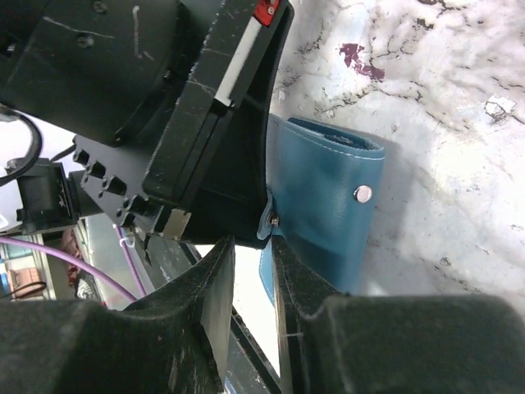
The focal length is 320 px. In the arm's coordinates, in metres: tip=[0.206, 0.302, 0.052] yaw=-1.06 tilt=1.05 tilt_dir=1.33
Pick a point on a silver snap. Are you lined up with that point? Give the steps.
Silver snap: pixel (363, 193)
Spot straight below the gripper: (313, 224)
Gap right in the image ≈ 0.043 m
Gap up in the image ≈ 0.026 m
Image right, in the arm's axes = (cos(yaw), sin(yaw)) = (cos(-1.06), sin(-1.06)) = (0.489, -0.872)
Image up, in the arm's axes = (-sin(yaw), cos(yaw)) = (0.872, 0.489)
Move = gap right × image right + gap up × image up = 0.043 × (0.489, -0.872) + 0.026 × (0.872, 0.489) = (0.044, -0.025) m
Target = tip + move = (0.206, 0.302) + (0.044, -0.025) = (0.250, 0.277) m
Distance to move = √(0.044² + (-0.025)²) = 0.051 m
Lined up (within 0.02 m)? 0.051 ≥ 0.02, so no
